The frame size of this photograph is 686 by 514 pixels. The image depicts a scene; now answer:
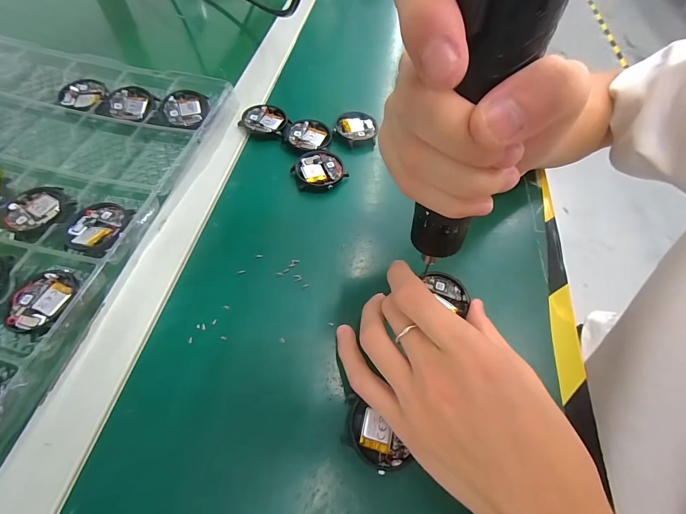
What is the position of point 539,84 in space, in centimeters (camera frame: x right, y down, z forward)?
(6.6, -5.8, 10.4)

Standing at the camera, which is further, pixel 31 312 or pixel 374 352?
pixel 31 312

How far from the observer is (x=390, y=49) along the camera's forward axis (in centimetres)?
70.0

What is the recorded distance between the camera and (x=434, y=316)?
162 millimetres

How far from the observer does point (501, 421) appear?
141mm

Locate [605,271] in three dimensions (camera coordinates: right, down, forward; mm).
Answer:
(1117, 63, 1326)

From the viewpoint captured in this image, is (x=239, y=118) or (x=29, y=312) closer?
(x=29, y=312)

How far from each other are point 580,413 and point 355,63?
2.386ft

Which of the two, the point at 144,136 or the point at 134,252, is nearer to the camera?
the point at 134,252

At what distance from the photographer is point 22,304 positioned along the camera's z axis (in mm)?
208

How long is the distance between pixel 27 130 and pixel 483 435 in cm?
45.8

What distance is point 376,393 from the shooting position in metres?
0.176

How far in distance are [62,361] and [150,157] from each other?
7.26 inches

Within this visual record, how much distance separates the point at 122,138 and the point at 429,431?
35.9 cm

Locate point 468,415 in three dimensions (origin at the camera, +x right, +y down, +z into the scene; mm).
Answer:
(58, 73, 144)

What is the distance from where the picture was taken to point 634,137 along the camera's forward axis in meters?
0.274

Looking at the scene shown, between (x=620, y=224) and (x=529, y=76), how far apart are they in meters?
1.591

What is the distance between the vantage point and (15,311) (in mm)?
206

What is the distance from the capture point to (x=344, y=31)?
0.619 m

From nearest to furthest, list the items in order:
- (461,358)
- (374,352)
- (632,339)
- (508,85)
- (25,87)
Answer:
(508,85) < (461,358) < (374,352) < (632,339) < (25,87)

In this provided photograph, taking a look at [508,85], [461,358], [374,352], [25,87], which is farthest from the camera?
[25,87]

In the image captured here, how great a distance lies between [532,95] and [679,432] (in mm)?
292

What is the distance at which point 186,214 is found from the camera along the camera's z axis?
0.266 metres
